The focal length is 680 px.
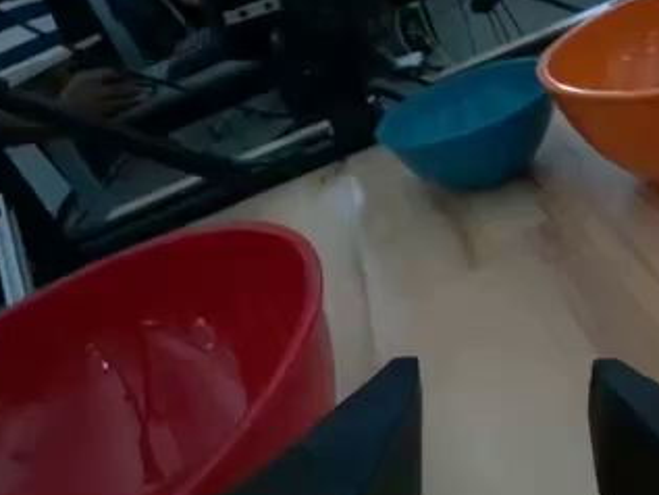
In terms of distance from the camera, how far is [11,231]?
2.452 feet

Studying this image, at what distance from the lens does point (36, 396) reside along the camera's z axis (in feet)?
1.283

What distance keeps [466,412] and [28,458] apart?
22.7cm

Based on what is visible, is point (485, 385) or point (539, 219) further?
point (539, 219)

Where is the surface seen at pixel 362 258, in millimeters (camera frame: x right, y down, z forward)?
(27, 9, 511)

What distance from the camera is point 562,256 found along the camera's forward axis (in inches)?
15.61

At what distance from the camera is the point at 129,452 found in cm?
36.4

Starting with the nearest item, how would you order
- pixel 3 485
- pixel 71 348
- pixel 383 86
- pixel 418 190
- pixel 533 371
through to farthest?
pixel 533 371, pixel 3 485, pixel 71 348, pixel 418 190, pixel 383 86

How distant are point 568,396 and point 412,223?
25.1 centimetres

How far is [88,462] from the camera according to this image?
1.199ft

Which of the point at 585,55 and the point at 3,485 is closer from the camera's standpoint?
the point at 3,485

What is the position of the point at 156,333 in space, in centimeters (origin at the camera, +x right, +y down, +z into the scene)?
(-9.3, 4.8, 39.1)

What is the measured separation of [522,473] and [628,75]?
323mm

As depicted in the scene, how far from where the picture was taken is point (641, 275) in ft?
1.137

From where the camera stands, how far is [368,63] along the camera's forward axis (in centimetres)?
71.6

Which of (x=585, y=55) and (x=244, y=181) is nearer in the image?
(x=585, y=55)

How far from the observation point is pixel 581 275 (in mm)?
371

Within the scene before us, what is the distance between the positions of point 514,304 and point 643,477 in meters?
0.308

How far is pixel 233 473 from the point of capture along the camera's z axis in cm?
19.6

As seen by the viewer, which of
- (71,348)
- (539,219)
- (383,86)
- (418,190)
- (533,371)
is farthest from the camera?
(383,86)

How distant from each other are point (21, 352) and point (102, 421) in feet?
0.195

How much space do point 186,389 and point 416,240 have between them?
20.6 centimetres

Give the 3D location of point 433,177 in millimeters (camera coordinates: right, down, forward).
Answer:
(82, -54, 524)
